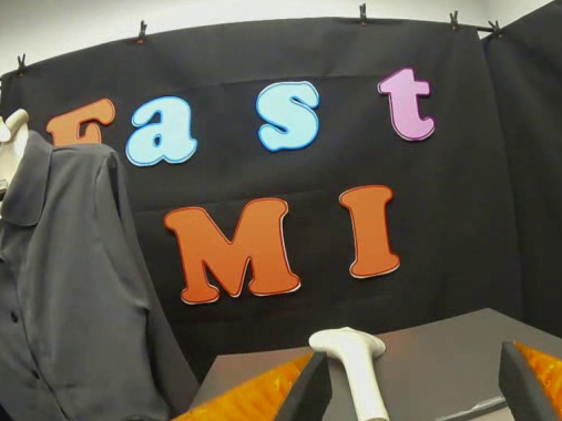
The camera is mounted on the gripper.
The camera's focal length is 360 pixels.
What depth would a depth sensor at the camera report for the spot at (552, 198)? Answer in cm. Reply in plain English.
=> About 93.0 cm from the camera.
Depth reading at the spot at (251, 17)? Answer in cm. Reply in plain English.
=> Looks like 127.3 cm.
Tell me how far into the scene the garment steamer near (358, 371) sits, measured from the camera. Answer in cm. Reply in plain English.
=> Somewhere near 41.0 cm.
